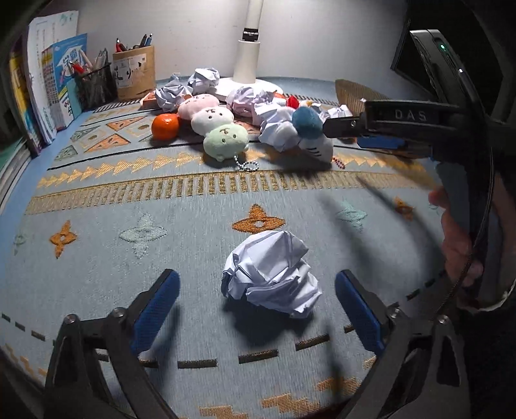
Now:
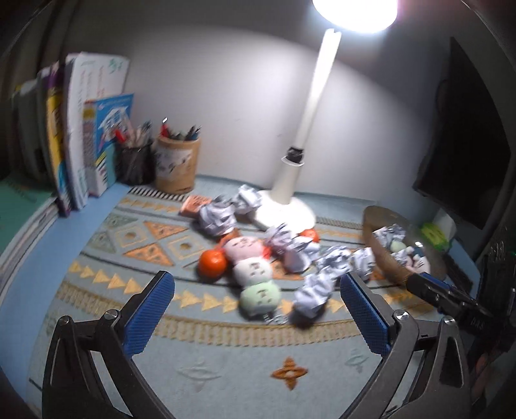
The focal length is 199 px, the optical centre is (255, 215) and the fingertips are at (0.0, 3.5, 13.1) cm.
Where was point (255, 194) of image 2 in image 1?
[211, 70]
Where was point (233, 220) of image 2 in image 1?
[189, 92]
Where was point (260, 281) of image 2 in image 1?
[221, 123]
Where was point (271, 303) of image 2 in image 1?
[236, 140]
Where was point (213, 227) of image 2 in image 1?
[170, 101]
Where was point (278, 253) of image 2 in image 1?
[242, 115]
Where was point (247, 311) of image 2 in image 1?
[211, 158]
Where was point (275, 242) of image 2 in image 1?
[237, 103]
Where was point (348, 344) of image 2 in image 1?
[335, 194]
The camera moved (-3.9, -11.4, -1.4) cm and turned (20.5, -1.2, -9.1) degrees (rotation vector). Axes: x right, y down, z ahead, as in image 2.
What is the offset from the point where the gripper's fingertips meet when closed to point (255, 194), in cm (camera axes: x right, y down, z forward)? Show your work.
Same point in image 1: (211, 70)
Lens distortion: too large to triangulate
Estimated depth ≈ 36.7 cm
Right of the camera = (x - centre x) · depth / focal length = (255 - 255) · 36.7 / 199 = 0.0 cm
Down from the camera = (y - centre y) · depth / focal length = (194 - 215) · 36.7 / 199 = -3.9 cm
Offset = (right, down, depth) - fingertips = (0.0, -3.9, 36.7) - (0.0, 3.5, 13.1) = (0.0, -7.4, 23.6) cm
Between the fingers? no
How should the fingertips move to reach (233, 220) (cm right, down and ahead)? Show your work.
Same point in image 1: (189, 92)
Lens distortion: too large to triangulate
Estimated depth ≈ 33.6 cm
Right of the camera ≈ -3.8 cm
Down from the camera ≈ 1.0 cm
Offset = (right, down, depth) - fingertips = (-3.8, 1.0, 33.6) - (0.0, 3.5, 13.1) = (-3.8, -2.5, 20.5) cm
Between the fingers? no
